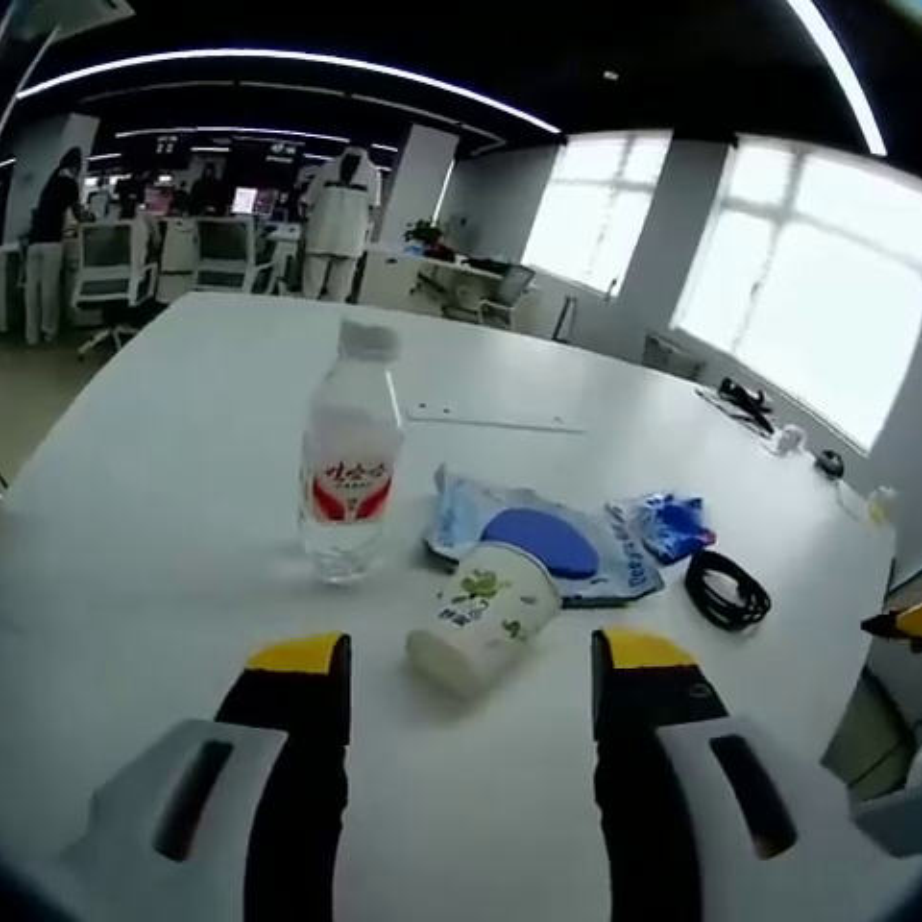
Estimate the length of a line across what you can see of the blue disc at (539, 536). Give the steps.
Real span ≈ 10.6 cm
Opposite edges: (495, 514), (598, 567)
Span in pixels = sqrt((598 - 495)^2 + (567 - 514)^2) = 116 px
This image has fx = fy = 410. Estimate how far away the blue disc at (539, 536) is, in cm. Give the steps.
Depth = focal length * real span / span in pixels = 410 * 10.6 / 116 = 37.5 cm
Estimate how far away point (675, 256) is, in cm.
263.7
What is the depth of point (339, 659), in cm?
9.4
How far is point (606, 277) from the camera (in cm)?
339.7
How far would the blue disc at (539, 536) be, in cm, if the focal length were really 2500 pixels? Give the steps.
Depth = focal length * real span / span in pixels = 2500 * 10.6 / 116 = 228.4 cm
